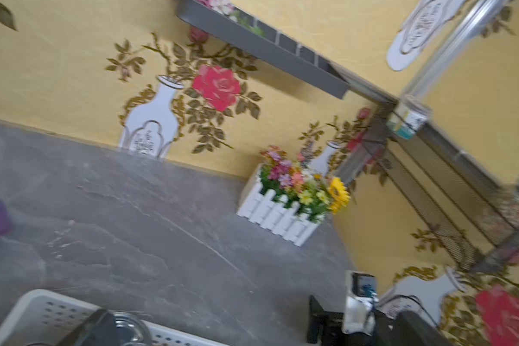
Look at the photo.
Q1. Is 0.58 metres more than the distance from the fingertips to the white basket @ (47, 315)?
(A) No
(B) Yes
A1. B

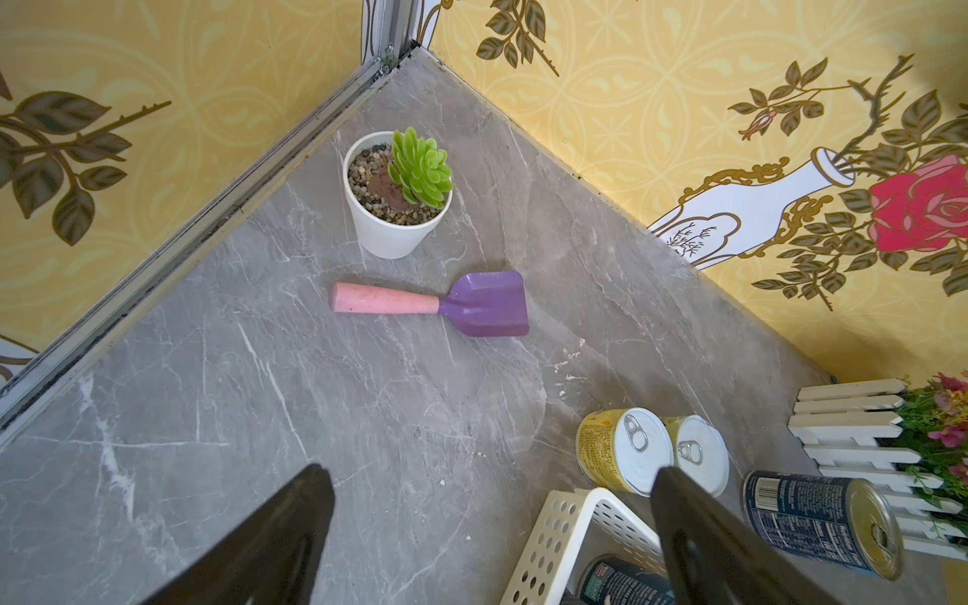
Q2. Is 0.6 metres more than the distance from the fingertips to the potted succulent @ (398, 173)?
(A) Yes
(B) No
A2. A

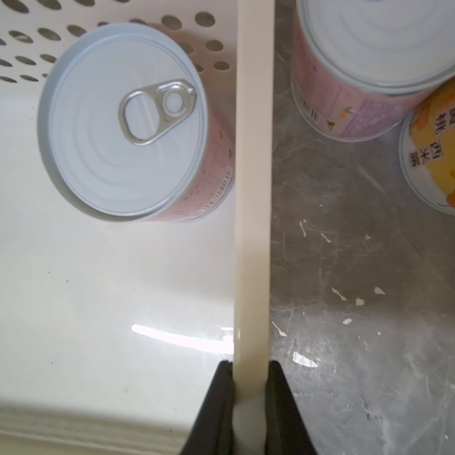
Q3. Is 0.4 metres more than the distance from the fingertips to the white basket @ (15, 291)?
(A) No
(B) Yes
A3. B

